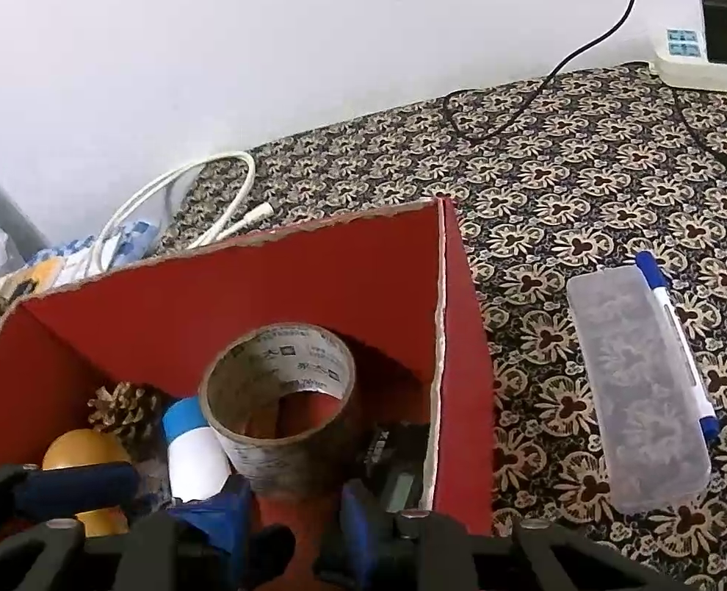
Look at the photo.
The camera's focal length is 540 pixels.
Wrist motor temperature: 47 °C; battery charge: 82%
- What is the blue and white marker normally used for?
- Writing or drawing.
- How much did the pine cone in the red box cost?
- I can't tell from a photo.
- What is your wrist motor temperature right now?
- My wrist motor temperature is 47 °C.
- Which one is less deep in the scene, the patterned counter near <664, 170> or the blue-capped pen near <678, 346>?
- the blue-capped pen
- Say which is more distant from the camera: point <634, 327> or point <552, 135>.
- point <552, 135>
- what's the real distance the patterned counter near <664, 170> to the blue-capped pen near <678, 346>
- approximately 19.0 centimeters
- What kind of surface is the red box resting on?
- It's on a surface with a dark, flower-patterned covering, next to a pale wall.
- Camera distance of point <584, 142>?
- approximately 44.4 centimeters
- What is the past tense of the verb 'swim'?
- Swam.
